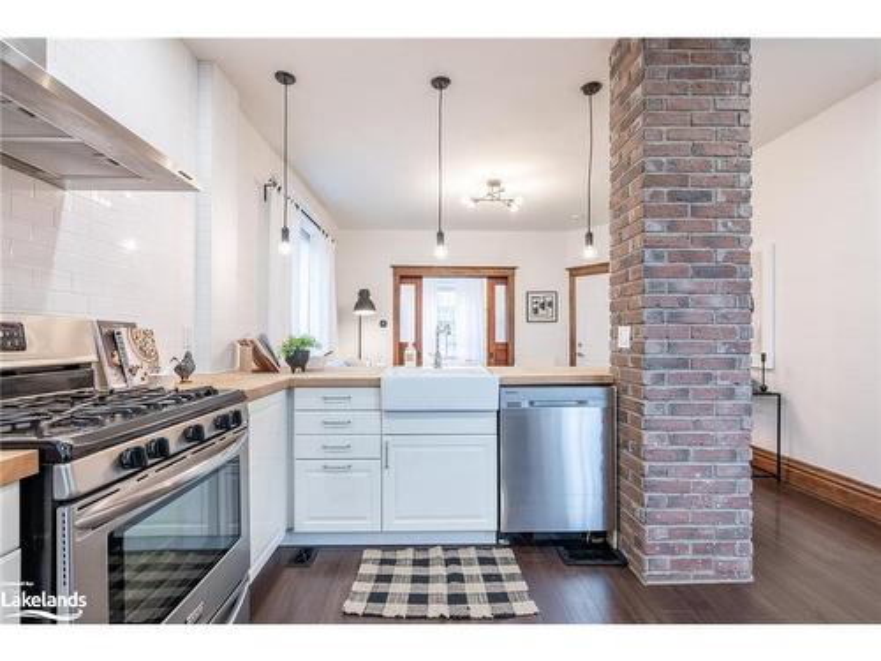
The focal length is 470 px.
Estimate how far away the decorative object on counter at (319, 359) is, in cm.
301.2
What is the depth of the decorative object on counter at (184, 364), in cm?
209.0
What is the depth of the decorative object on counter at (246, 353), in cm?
289.6
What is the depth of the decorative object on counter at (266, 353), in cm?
281.2
